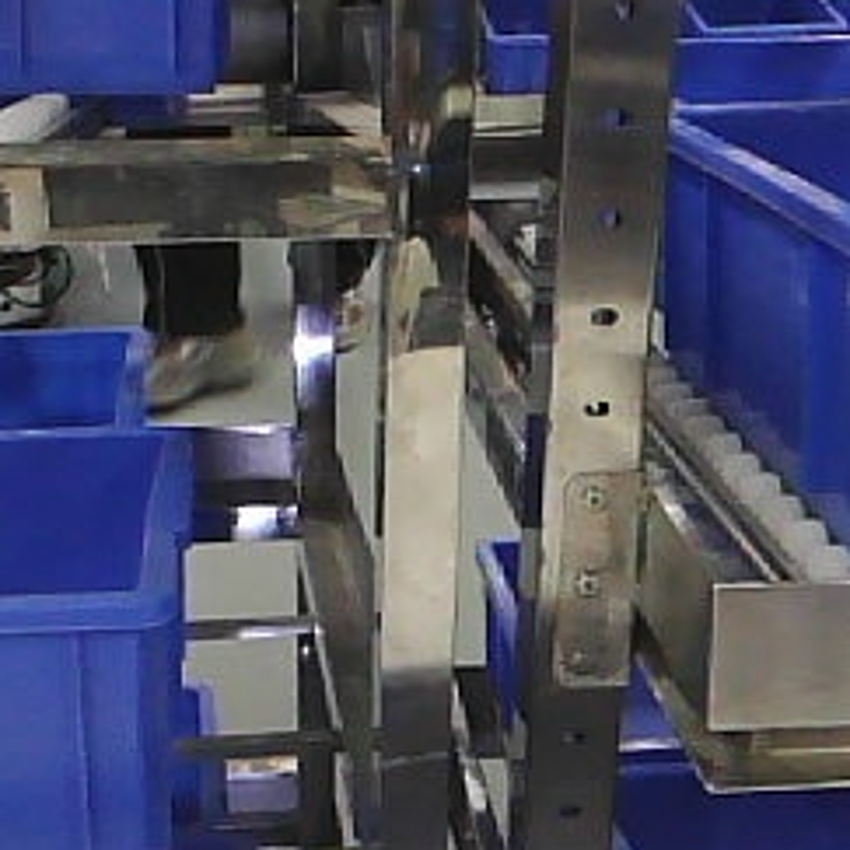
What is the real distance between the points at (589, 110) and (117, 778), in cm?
40.4
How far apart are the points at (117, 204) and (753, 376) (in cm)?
40.9
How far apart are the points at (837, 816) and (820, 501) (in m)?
0.616
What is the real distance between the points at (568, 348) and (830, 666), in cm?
19.4
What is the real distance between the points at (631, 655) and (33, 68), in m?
0.554
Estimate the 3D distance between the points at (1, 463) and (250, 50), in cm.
49.7
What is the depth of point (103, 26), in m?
1.135
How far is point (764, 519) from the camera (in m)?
0.912
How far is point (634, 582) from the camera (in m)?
0.887
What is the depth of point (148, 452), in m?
1.165
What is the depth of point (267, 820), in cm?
183.3
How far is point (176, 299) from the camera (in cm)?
277.5
